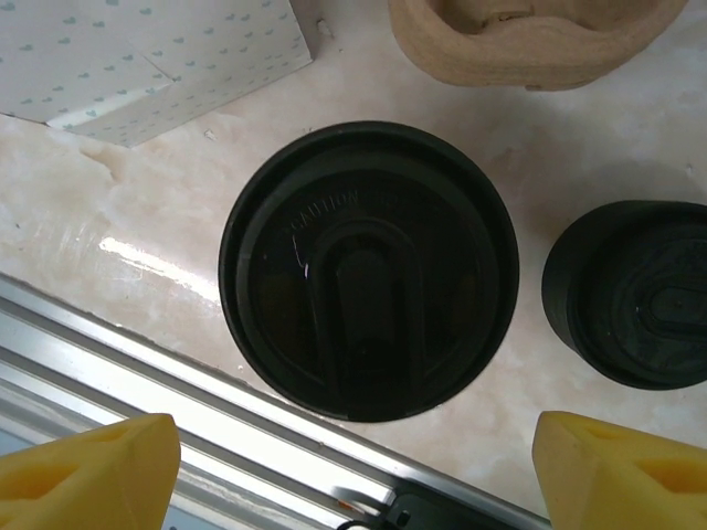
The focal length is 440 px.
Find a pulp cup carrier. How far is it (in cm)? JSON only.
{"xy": [541, 38], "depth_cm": 14.1}
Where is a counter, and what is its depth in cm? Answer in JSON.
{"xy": [144, 221], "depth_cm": 24.0}
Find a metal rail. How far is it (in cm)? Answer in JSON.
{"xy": [165, 353], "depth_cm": 25.1}
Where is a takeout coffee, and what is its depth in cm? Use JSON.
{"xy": [369, 271], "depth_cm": 11.3}
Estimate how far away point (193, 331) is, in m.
0.25
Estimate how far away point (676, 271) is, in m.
0.18
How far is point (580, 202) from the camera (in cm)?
22.7
